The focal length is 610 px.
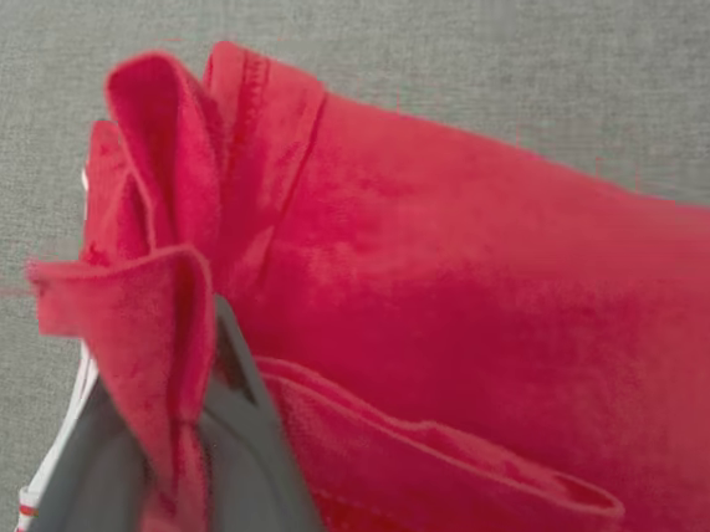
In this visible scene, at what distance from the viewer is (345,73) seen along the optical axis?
218 millimetres

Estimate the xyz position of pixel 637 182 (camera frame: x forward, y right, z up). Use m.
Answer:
(0.191, 0.074, 0.023)

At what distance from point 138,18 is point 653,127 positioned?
188mm

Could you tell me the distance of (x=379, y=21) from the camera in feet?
0.731

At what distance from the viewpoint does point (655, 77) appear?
19.9cm

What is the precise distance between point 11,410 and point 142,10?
17.2 cm

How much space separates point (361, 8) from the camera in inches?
8.90

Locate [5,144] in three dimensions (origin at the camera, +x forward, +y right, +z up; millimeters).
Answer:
(241, -149, 54)

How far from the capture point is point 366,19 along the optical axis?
224 mm

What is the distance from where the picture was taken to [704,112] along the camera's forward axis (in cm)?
19.4

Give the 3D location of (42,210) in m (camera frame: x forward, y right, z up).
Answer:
(0.227, -0.124, 0.023)

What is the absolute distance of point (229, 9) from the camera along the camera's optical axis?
0.238 meters

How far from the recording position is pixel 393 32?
0.220 m

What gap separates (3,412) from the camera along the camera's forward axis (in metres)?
0.211
